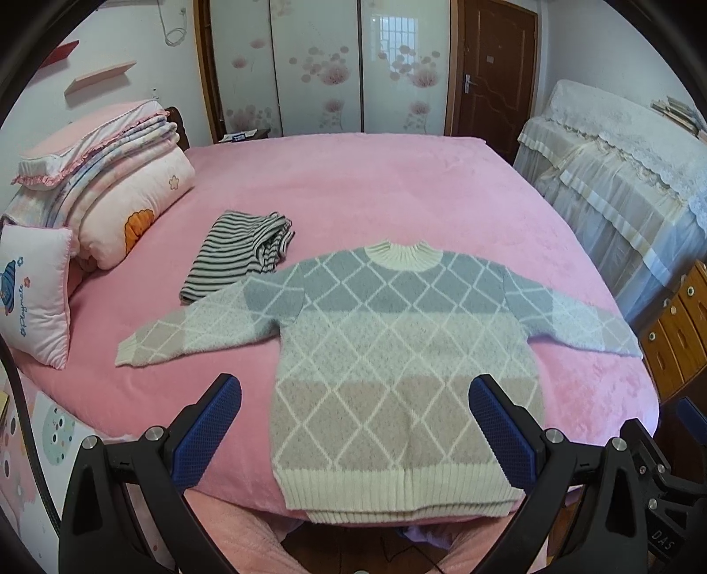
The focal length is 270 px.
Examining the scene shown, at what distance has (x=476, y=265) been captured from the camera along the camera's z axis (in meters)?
0.54

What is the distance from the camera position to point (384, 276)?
1.763ft

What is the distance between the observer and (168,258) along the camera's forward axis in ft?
2.08

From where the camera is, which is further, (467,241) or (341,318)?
(467,241)

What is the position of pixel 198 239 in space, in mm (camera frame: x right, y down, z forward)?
(-450, -173, 689)

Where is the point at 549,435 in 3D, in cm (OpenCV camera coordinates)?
(6.4, 4.4, 6.2)

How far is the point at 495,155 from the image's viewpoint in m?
1.14

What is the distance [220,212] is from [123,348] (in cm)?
55.1

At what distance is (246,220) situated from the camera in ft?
2.17

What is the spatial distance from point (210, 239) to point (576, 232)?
1.61 meters

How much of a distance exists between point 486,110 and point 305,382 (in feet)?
10.19

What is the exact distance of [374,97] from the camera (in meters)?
1.73

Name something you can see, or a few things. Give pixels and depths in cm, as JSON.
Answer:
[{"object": "folded striped garment", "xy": [238, 256], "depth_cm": 55.5}, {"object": "small knit sweater", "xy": [397, 348], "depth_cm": 42.4}, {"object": "pink bed", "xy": [353, 186], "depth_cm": 85.9}]

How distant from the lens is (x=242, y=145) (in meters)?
1.41

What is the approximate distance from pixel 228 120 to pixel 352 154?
1706 mm

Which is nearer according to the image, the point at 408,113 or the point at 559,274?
the point at 559,274

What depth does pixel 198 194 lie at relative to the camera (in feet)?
3.08

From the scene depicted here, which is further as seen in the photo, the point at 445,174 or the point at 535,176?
the point at 535,176
